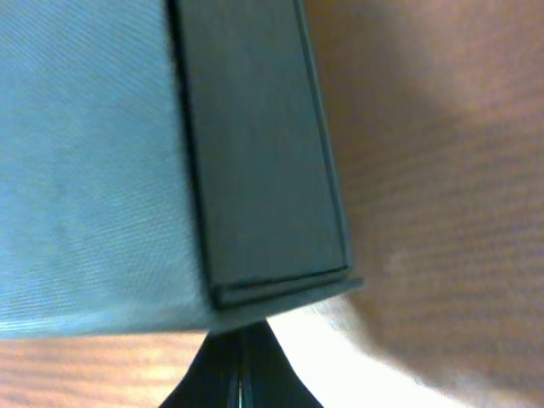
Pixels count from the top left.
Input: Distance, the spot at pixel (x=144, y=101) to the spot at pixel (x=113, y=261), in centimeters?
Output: about 2.8 centimeters
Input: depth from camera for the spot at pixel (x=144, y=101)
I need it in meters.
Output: about 0.061 meters
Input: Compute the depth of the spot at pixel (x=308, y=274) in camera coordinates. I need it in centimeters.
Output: about 9.3 centimeters
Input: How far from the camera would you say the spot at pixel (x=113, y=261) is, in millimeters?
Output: about 61 millimeters
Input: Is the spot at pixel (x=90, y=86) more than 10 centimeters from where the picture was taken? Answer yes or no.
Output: no
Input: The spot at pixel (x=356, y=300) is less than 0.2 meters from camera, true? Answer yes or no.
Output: yes
